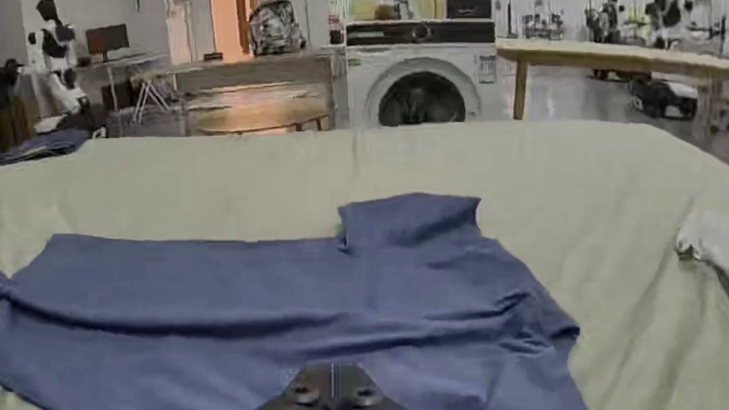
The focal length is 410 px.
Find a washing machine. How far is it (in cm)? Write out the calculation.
Position in the image: (414, 71)
Opposite edges: (346, 75), (496, 66)
Size in pixels = sqrt((496 - 346)**2 + (75 - 66)**2) = 150 px
Actual size ~ 58.2 cm
Depth = focal length * actual size / size in pixels = 410 * 58.2 / 150 = 159.1 cm
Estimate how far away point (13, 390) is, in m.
0.291
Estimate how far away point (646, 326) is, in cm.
30.7
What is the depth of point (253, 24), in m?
1.796
